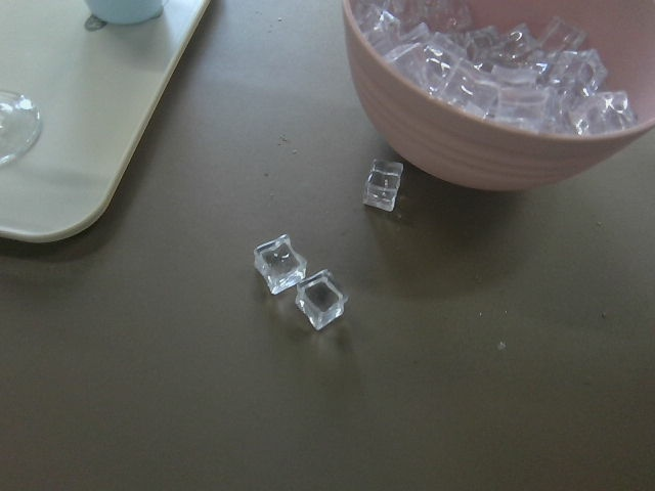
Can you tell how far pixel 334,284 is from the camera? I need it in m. 0.268 meters
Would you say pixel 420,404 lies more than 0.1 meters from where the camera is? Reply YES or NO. YES
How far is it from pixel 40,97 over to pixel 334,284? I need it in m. 0.248 meters
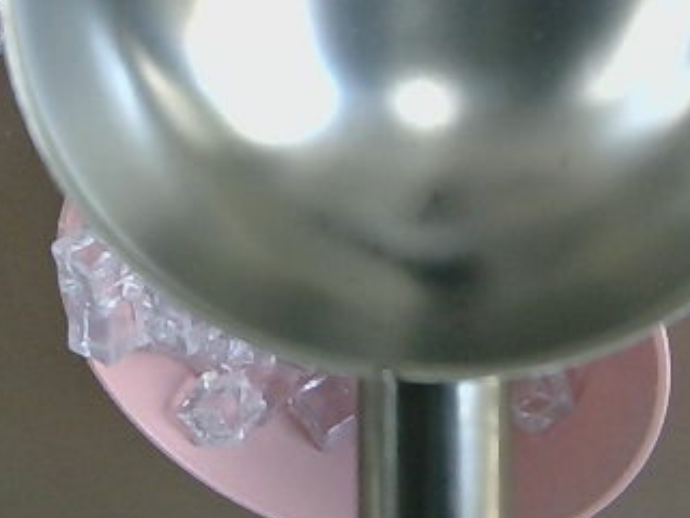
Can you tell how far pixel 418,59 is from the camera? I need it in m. 0.118 meters
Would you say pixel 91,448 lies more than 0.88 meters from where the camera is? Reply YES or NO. NO
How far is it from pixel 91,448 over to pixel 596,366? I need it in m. 0.324 meters
